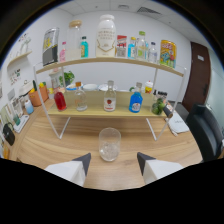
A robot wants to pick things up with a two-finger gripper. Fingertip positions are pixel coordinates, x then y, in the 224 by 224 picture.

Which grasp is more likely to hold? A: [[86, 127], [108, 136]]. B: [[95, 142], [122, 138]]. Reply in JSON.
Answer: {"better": "B", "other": "finger_hits_object"}

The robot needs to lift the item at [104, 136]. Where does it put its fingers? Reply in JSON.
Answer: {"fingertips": [[96, 140], [123, 141]]}

